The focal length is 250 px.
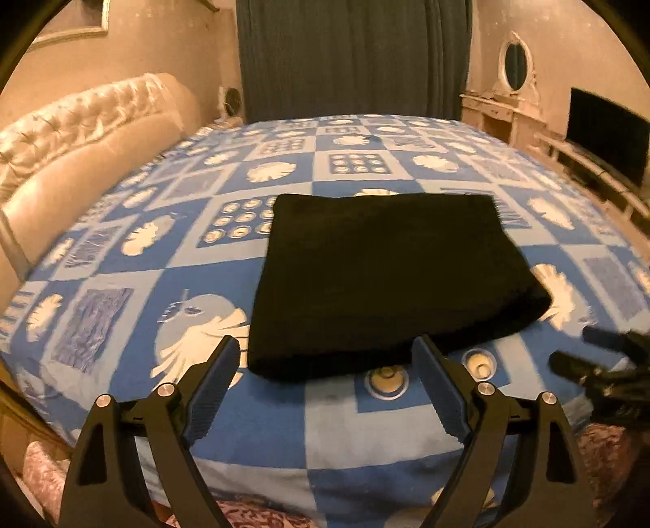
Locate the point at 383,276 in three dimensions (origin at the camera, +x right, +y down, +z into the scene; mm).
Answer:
(53, 5, 225)

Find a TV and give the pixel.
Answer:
(607, 140)

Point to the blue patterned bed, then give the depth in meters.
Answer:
[134,284], 0.312 meters

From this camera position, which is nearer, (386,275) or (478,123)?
(386,275)

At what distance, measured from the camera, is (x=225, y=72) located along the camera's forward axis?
6.734ft

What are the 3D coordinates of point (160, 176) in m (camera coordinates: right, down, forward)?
(-0.626, -0.365, 0.756)

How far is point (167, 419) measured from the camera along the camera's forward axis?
2.05 inches

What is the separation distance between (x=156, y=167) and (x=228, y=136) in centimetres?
43.3

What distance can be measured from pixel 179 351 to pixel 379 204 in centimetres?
27.9

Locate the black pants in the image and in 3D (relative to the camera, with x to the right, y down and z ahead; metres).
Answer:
[386, 280], at (0.055, 0.008, 0.222)

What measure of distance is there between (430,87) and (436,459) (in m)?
3.366

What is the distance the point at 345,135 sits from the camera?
87.2 centimetres

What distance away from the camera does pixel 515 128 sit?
4.959ft

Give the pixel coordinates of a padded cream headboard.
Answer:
(81,134)

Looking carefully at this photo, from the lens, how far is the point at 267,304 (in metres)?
0.216

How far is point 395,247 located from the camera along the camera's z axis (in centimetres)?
24.5

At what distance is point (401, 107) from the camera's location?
242.2 cm

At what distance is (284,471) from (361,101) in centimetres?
310.9

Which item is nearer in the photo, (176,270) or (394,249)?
(394,249)

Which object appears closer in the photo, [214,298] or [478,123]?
[214,298]

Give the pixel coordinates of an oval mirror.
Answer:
(514, 67)

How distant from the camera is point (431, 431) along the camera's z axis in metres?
0.156
